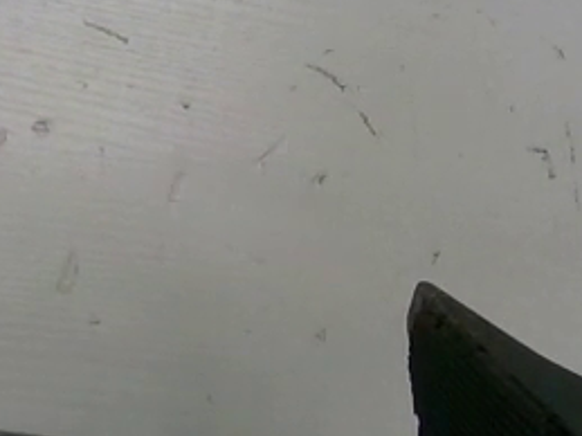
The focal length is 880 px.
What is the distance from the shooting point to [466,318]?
0.421ft

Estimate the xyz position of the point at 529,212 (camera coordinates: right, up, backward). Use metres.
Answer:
(0.088, 0.002, -0.335)

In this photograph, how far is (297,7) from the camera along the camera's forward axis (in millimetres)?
313

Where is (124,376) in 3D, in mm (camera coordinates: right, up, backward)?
(-59, -56, -308)

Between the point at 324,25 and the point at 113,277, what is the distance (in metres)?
0.117

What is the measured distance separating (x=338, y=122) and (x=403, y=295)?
6.7cm

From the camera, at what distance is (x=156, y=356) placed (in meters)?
0.310

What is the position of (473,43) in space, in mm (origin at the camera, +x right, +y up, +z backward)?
(66, 64, -327)

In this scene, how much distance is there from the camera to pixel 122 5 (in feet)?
0.988

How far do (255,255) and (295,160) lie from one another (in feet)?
0.120

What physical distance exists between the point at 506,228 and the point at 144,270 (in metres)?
0.134

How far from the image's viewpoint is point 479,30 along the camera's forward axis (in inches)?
12.88

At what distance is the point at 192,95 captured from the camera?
0.308 metres

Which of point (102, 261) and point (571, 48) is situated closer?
point (102, 261)

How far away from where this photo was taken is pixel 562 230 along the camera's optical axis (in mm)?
338

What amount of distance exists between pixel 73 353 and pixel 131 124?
0.083 metres

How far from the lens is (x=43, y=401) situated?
11.91 inches

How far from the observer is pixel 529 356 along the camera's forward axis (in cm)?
11.4

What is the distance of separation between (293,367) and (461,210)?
0.084 metres
